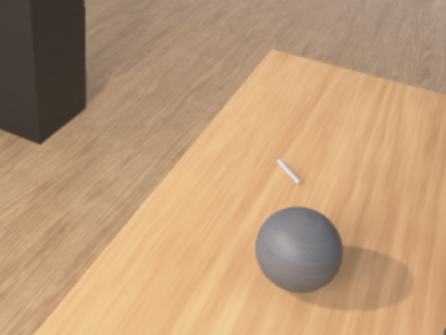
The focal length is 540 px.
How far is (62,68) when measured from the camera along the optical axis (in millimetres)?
1683

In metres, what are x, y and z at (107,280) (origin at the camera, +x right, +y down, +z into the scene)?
(-0.074, 0.071, 0.335)

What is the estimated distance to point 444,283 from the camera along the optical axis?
0.380m

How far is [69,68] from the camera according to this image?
1.726 m

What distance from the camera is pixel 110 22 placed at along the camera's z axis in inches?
101.03

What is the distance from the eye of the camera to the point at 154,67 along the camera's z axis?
7.386 ft

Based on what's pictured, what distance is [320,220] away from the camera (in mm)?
332

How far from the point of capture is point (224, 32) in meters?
2.624

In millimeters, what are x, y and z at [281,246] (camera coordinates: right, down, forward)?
(32, 46, 323)

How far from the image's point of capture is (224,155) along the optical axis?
1.506ft
